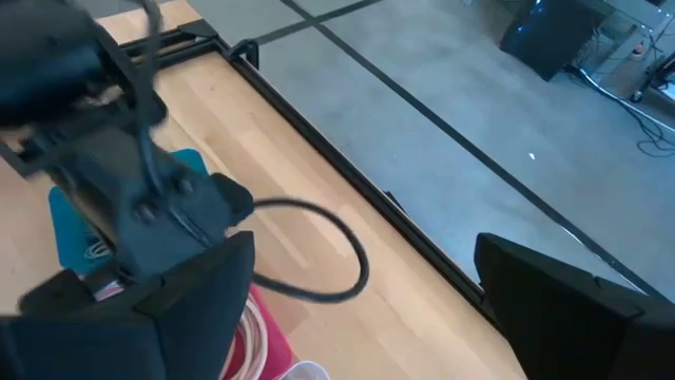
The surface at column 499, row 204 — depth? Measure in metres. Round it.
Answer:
1.74 metres.
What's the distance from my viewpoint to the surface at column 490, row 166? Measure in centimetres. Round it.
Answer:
187 centimetres.
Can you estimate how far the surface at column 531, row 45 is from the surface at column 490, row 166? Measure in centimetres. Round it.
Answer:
117 centimetres.
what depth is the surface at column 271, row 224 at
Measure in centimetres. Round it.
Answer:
53 centimetres.
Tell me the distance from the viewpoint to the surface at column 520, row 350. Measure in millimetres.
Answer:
86 millimetres.
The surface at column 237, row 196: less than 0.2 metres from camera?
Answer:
No.
